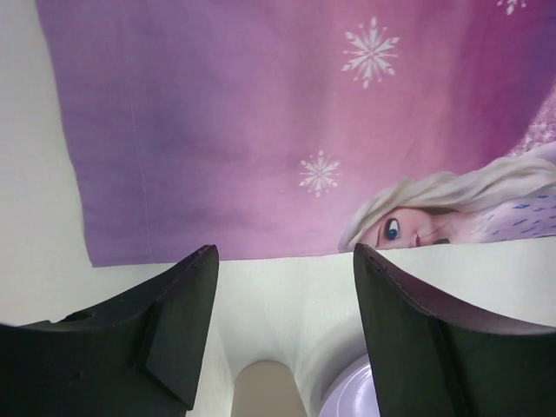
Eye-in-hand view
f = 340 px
distance from camera to pixel (410, 265) (centimetres) ... 31.6
nearer to lens (pixel (373, 344) / pixel (380, 250)) ... pixel (373, 344)
distance pixel (82, 200) to pixel (373, 344) (centimetres) ... 23.5
pixel (136, 342) depth value (centimetres) ... 7.2
range to pixel (82, 200) (centimetres) ... 25.5
measured depth of pixel (197, 252) (centimetres) ... 13.5
